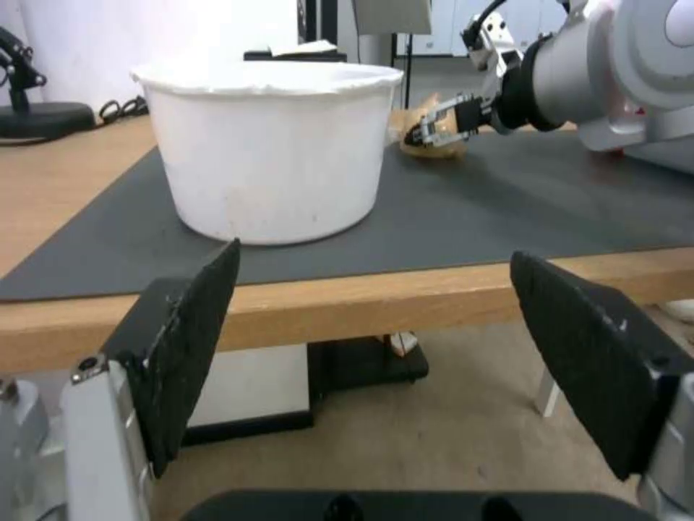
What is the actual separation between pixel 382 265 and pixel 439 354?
1.239 metres

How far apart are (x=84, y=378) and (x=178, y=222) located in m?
0.277

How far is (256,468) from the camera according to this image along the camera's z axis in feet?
3.446

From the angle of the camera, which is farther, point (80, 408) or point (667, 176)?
point (667, 176)

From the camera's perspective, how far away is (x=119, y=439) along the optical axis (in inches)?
2.51

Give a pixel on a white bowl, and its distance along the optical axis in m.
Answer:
(267, 148), 0.251 m

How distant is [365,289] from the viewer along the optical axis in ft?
0.850

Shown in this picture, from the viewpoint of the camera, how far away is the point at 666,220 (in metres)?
0.344

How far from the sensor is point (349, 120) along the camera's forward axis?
272mm

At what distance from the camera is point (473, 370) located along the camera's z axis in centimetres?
136.4

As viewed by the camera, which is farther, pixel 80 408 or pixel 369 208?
pixel 369 208

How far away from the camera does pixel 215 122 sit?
0.780 feet

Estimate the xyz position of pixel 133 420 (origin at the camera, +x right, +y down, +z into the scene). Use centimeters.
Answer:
(-4.7, 2.6, 7.5)

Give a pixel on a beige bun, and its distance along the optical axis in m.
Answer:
(439,152), 0.488 m

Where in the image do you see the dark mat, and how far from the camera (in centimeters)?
(506,209), 36.1 centimeters

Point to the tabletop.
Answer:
(405, 294)

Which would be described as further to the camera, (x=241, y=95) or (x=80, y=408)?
(x=241, y=95)

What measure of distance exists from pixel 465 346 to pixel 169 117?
141.3cm

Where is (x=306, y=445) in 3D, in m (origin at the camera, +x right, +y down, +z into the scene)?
(-0.134, 0.444, 1.113)

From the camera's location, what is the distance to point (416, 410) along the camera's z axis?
1.218m

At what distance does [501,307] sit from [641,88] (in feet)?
0.535
